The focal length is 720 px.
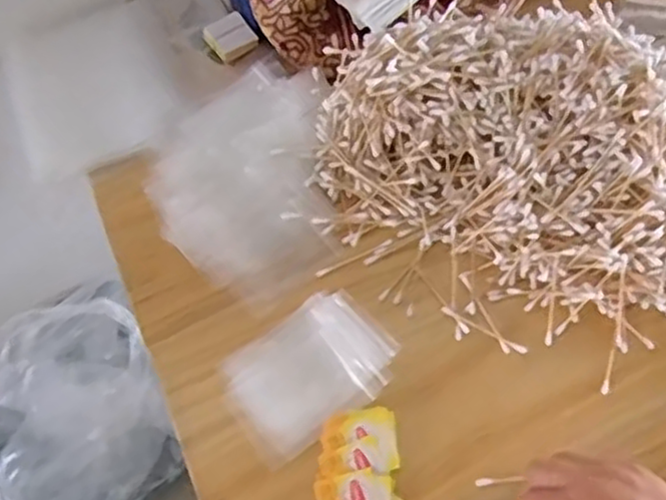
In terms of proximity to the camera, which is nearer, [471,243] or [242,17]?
[471,243]

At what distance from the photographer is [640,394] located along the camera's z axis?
21.12 inches

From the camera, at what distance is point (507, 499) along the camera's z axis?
0.487 meters

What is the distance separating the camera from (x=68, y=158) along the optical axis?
674mm

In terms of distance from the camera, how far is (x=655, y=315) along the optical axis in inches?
22.23

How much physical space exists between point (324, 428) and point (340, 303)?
0.098 meters

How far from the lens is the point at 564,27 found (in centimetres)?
61.4

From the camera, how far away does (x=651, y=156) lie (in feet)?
1.848

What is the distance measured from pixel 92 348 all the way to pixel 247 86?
0.532 metres

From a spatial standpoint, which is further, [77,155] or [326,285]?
[77,155]

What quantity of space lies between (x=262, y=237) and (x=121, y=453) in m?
0.469

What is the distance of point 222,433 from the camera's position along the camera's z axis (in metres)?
0.544

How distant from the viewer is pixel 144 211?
2.124 feet

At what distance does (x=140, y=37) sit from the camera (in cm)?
73.0

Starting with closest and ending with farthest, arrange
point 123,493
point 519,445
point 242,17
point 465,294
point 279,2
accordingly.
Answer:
point 519,445 < point 465,294 < point 279,2 < point 242,17 < point 123,493

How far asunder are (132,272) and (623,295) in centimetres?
40.2

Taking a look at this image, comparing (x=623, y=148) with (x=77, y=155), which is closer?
(x=623, y=148)

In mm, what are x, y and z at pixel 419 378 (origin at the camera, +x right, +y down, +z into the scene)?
(69, 102, 573)

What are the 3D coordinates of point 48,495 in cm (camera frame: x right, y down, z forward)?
(-34.5, 29.8, 86.9)

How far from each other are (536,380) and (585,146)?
0.189 meters

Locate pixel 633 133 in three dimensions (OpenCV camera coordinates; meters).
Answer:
(0.237, -0.092, 0.570)

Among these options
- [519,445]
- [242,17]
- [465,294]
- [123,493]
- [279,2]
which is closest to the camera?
[519,445]

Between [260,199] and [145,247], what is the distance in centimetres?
10.9
